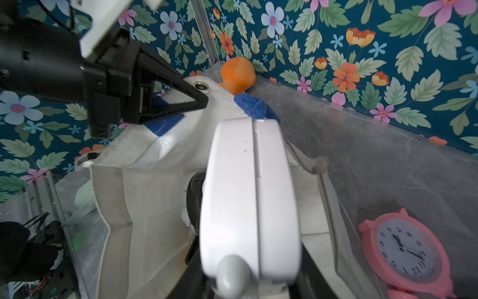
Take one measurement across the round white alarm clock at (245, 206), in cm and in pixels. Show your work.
Actual span ≈ 3.9 cm
Edge pixels: (201, 211), (295, 202)
Span in pixels = √((295 - 201)² + (211 - 202)²) = 94 px
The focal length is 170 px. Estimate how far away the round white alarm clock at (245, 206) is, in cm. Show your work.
Distance = focal length · actual span / span in pixels = 170 · 3.9 / 94 = 7.1 cm
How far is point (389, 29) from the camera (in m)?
0.344
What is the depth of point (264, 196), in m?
0.070
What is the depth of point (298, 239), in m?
0.064
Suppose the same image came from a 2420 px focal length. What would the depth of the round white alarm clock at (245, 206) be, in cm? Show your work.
Distance = focal length · actual span / span in pixels = 2420 · 3.9 / 94 = 100.4 cm
